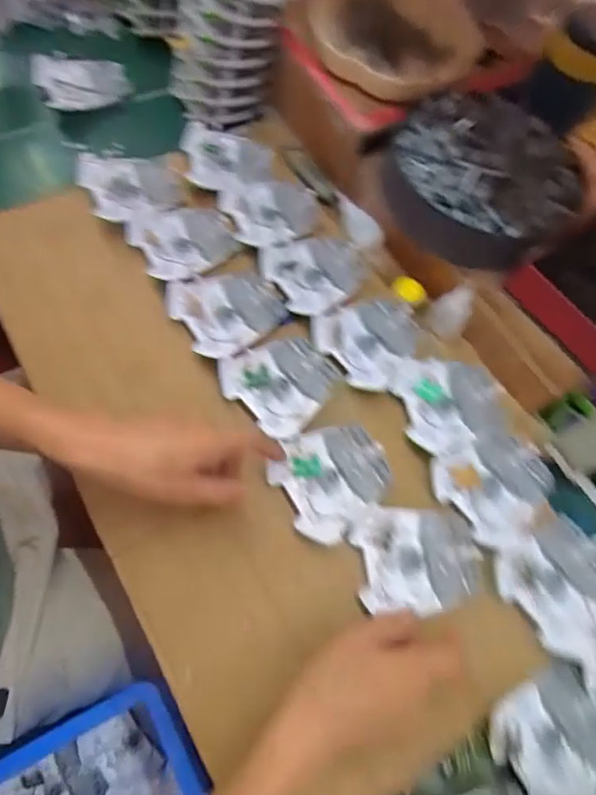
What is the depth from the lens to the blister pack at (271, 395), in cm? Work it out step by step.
Edges: (219, 361), (300, 433)
True size across the line of sight ~ 11.0 cm
Apparent size = sqrt((300 - 219)**2 + (433 - 361)**2) = 108 px
Focal length ~ 510 px
Distance from the camera = focal length * true size / apparent size = 510 * 11.0 / 108 = 51.9 cm
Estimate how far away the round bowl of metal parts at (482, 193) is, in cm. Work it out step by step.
Edges: (379, 181), (583, 181)
True size across the line of sight ~ 22.9 cm
Apparent size = 583 - 379 = 204 px
Distance from the camera = focal length * true size / apparent size = 510 * 22.9 / 204 = 57.2 cm
